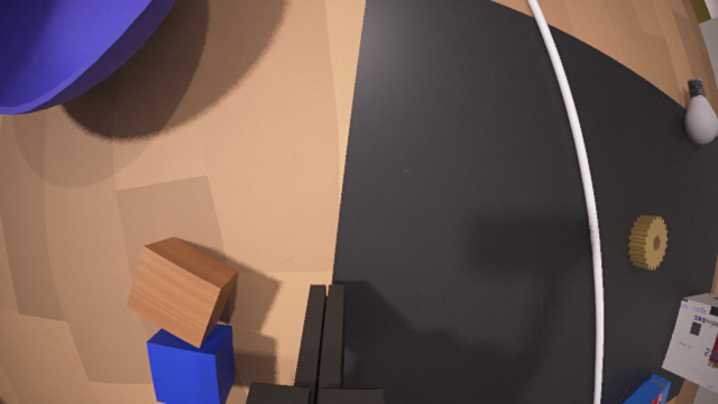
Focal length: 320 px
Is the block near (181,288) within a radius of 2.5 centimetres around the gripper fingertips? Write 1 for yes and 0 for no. 0
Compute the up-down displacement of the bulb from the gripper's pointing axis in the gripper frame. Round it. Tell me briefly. Target offset 9 centimetres up.
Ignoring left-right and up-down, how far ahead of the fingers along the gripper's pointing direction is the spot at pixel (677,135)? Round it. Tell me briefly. 8 centimetres from the fingertips.
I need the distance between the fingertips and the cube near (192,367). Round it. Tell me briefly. 6 centimetres from the fingertips.
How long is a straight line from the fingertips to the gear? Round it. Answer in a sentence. It measures 19 centimetres.
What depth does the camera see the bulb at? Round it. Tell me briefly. 14 centimetres, roughly.
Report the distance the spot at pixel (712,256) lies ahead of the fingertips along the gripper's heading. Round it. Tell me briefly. 5 centimetres ahead.
